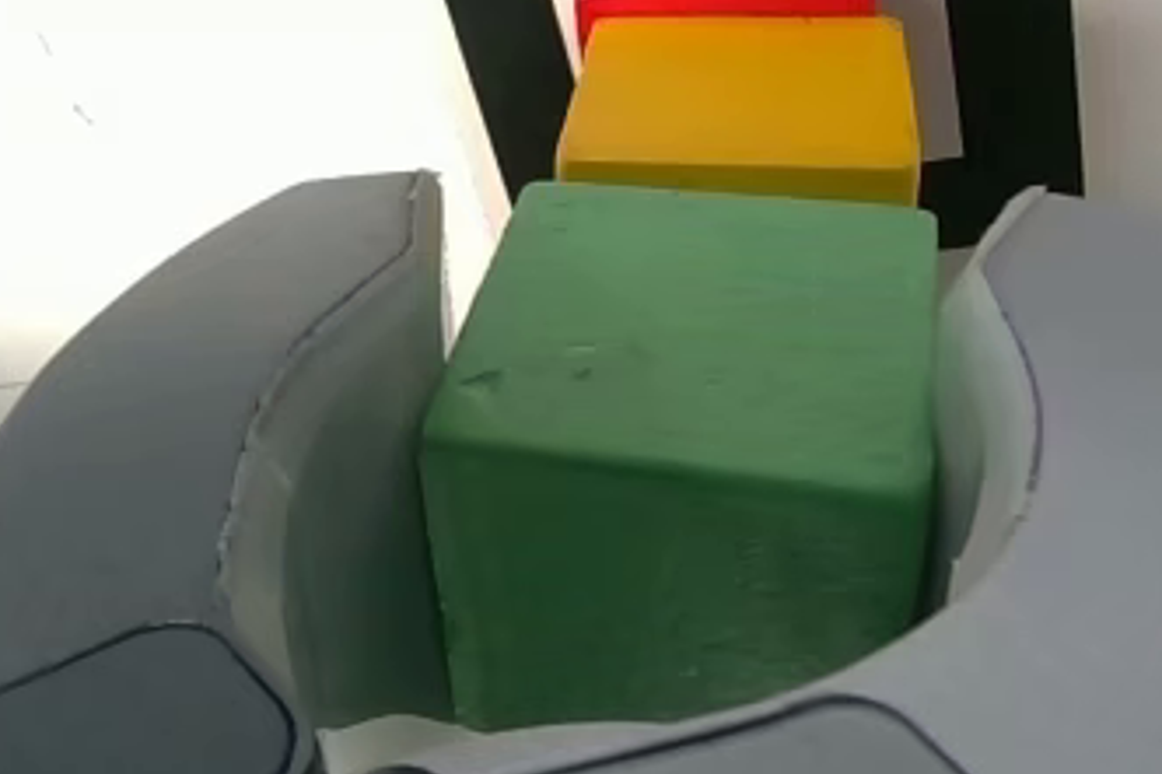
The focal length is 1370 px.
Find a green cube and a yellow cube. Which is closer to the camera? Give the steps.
Green cube: at (677, 425), depth ~ 10.4 cm
Yellow cube: at (691, 103), depth ~ 16.2 cm
Compare the depths: 10.4 < 16.2
Closer to the camera: green cube
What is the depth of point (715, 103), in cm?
16.1
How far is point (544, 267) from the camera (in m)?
0.12
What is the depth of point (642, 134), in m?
0.16
